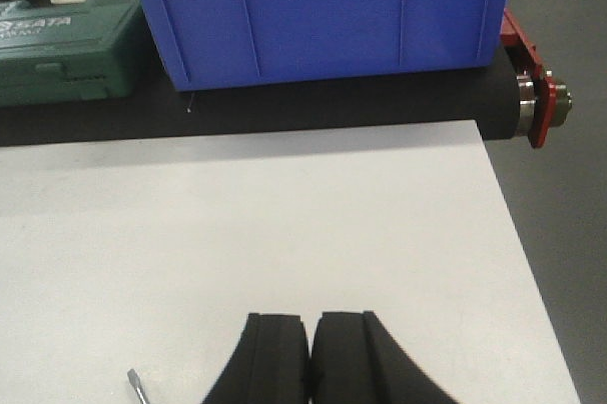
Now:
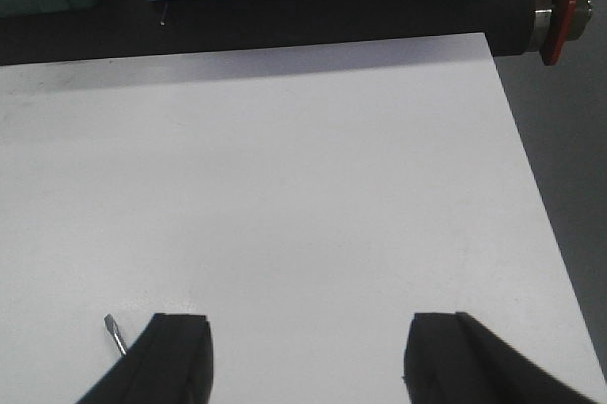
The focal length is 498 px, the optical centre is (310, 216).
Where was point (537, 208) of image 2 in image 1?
[526, 276]
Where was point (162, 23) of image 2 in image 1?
[189, 110]
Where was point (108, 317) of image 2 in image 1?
[131, 371]
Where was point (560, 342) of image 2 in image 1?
[550, 399]
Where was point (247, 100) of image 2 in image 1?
[262, 176]
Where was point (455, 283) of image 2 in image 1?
[451, 343]
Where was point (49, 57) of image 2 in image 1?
[85, 138]
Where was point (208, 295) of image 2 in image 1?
[223, 352]
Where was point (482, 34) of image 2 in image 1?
[473, 121]
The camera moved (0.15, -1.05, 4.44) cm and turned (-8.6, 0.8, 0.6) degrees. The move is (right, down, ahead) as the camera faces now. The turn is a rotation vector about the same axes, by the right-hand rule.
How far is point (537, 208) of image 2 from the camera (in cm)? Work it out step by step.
In image 1: (526, 276)
Lens distortion: small
Corrected for the turn = (526, 276) rotated by (8.6, -0.8, -0.6) degrees = (517, 199)
Shift in x = 517 - 537 = -20 px
Pixels from centre = 517 - 310 = 207 px
Depth = (focal length · move right - pixels from centre · move ahead) / shift = (498 · 0.15 - 207 · 4.44) / (-20) = (74.7 - 919.08) / (-20) = -844.38 / (-20) = 42.2 cm
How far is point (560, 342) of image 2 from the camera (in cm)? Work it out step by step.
In image 1: (550, 399)
Lens distortion: small
Corrected for the turn = (550, 399) rotated by (8.6, -0.8, -0.6) degrees = (533, 315)
Shift in x = 533 - 560 = -27 px
Pixels from centre = 533 - 310 = 223 px
Depth = (focal length · move right - pixels from centre · move ahead) / shift = (498 · 0.15 - 223 · 4.44) / (-27) = (74.7 - 990.12) / (-27) = -915.42 / (-27) = 33.9 cm
